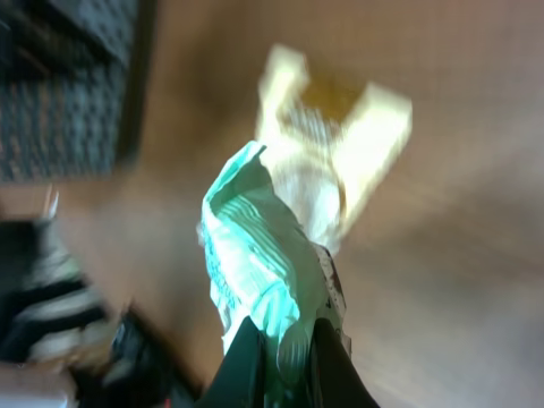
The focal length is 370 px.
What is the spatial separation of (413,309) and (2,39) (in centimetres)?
35.6

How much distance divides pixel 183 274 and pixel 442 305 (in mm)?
369

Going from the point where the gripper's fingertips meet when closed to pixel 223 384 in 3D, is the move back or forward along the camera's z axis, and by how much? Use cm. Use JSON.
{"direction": "back", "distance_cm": 3.4}

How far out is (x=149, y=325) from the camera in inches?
24.07

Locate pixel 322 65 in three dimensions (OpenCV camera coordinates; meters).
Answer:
(0.051, -0.140, 0.366)

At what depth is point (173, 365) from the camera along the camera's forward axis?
548 millimetres

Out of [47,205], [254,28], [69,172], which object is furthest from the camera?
[47,205]

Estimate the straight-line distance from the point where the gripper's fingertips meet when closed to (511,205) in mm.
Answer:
231

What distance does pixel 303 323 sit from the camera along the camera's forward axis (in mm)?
82

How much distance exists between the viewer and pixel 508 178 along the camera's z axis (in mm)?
253

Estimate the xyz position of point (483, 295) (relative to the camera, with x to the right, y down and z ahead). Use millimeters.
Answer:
(160, 69, 266)

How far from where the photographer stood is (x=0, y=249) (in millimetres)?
2658

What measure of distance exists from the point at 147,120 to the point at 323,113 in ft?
1.209

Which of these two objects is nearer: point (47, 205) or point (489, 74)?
point (489, 74)

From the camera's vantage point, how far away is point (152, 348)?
22.43 inches

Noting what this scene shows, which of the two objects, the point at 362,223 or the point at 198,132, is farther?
the point at 198,132

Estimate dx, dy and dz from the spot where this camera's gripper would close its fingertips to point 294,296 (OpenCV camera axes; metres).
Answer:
(-0.002, -0.013, -0.010)

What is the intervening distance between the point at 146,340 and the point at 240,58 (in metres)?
0.439

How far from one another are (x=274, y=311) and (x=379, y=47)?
0.305 meters

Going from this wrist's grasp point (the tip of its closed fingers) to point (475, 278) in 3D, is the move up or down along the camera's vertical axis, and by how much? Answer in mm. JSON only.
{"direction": "down", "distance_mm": 22}

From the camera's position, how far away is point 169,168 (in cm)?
56.2

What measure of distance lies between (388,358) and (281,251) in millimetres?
279

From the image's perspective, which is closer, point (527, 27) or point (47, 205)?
point (527, 27)

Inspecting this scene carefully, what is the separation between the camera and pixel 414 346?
304 mm

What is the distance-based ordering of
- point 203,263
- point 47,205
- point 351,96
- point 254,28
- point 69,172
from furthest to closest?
point 47,205, point 69,172, point 203,263, point 254,28, point 351,96

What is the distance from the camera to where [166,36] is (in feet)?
1.847

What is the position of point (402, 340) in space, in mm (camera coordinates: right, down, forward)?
(114, 118, 311)
